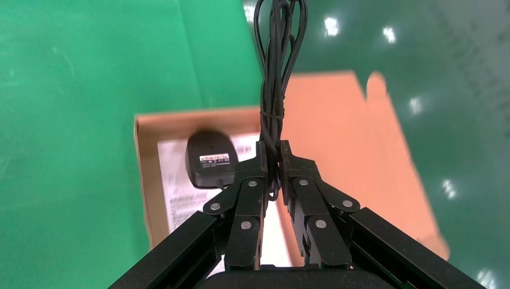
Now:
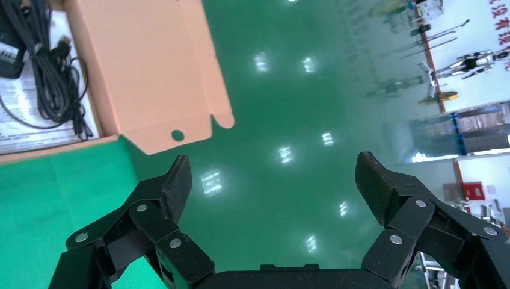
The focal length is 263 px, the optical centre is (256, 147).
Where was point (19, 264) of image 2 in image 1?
out of view
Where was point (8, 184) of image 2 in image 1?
out of view
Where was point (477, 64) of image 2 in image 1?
out of view
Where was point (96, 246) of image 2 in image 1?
on the gripper
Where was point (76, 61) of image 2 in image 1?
hidden
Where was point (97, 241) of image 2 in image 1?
on the gripper
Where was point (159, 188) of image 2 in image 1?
on the gripper
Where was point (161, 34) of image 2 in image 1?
[348, 139]
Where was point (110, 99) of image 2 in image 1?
hidden
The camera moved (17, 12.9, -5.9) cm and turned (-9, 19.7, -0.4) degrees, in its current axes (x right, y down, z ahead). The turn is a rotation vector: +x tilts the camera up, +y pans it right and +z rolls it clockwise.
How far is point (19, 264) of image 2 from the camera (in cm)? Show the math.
In image 1: out of view, so can't triangulate
Depth by eye ≈ 33.1 cm
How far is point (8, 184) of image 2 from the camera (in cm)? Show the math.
In image 1: out of view, so can't triangulate
Depth by eye ≈ 33.6 cm
